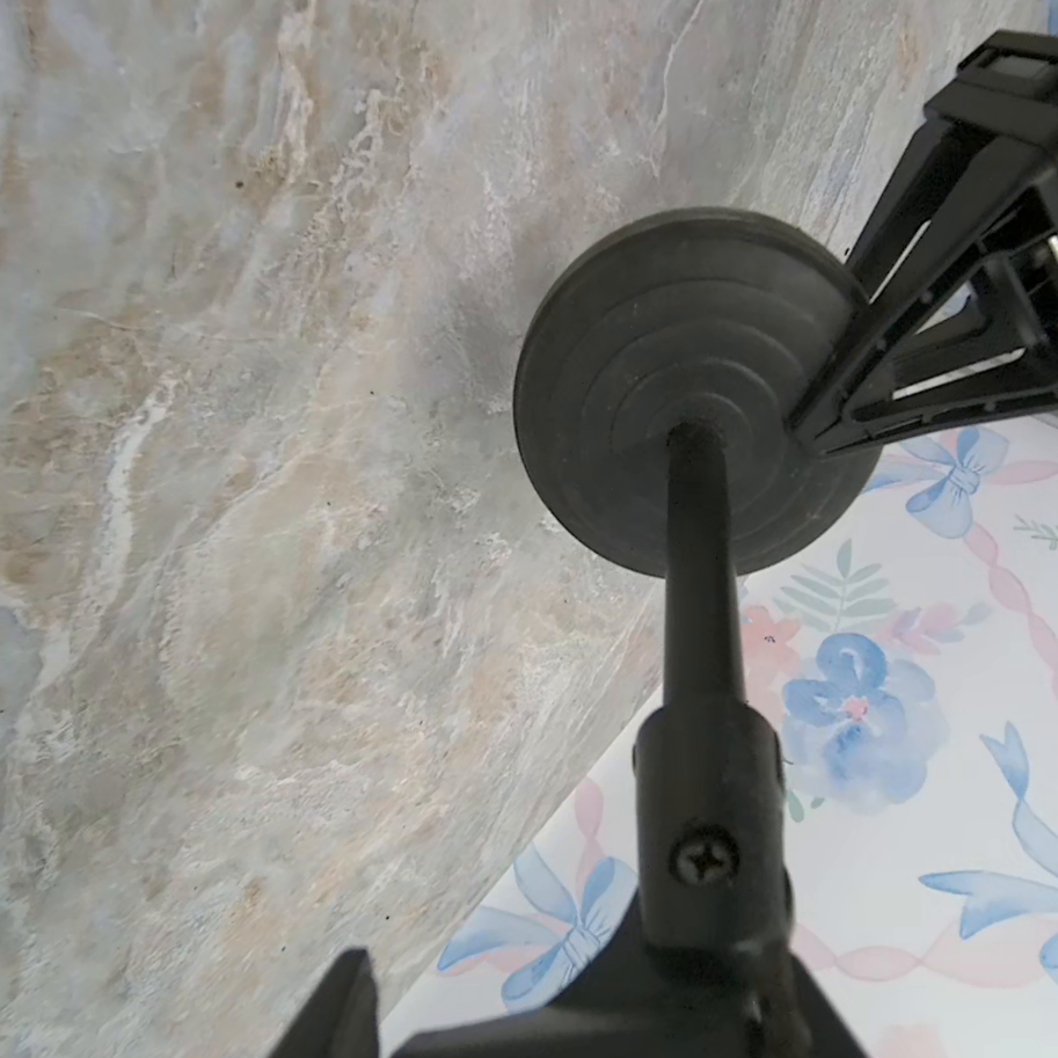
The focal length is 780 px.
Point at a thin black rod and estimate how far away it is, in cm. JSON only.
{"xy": [701, 573], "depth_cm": 17.2}
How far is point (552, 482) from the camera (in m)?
0.243
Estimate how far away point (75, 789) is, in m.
0.258
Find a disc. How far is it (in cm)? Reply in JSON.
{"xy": [693, 318], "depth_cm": 21.2}
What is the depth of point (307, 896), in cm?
41.0
